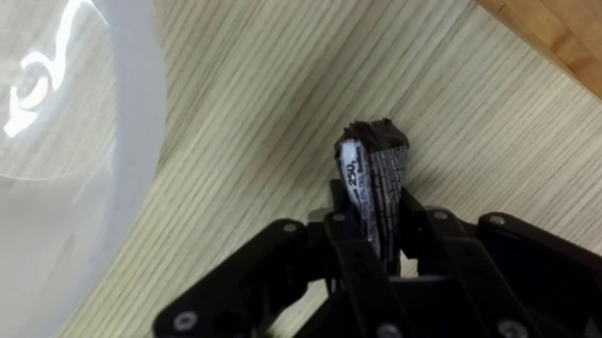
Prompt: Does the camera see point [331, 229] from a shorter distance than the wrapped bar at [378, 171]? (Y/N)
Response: Y

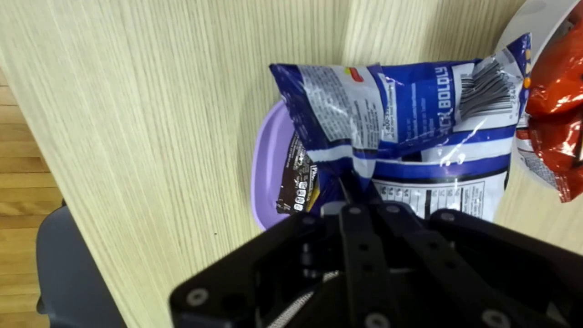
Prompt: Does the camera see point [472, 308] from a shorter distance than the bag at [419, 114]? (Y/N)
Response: Y

